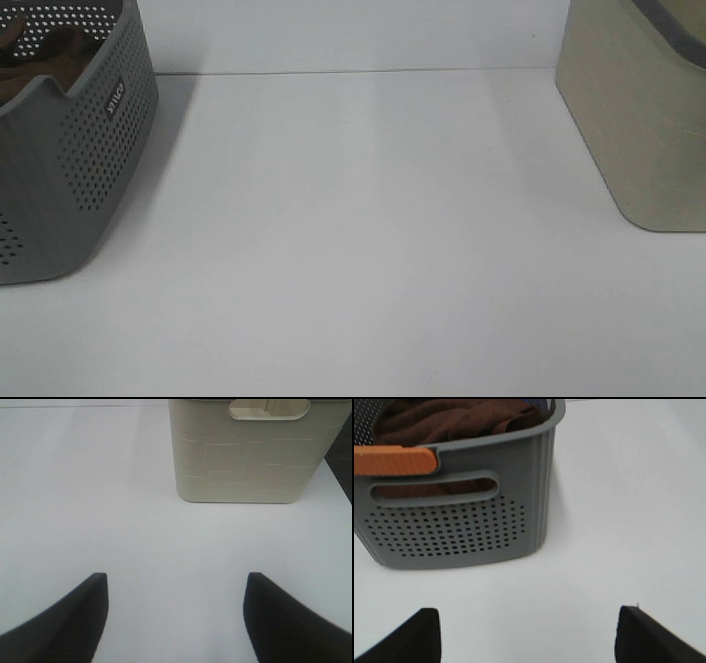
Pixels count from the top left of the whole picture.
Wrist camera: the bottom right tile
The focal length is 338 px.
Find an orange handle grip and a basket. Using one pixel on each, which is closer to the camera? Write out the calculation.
Orange handle grip: at (371, 459), depth ≈ 28.4 cm
Basket: at (460, 523), depth ≈ 36.9 cm
Compare the depths: 28.4 < 36.9
Closer: orange handle grip
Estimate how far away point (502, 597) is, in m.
0.415
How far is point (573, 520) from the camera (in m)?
0.492
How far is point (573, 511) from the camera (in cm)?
50.3
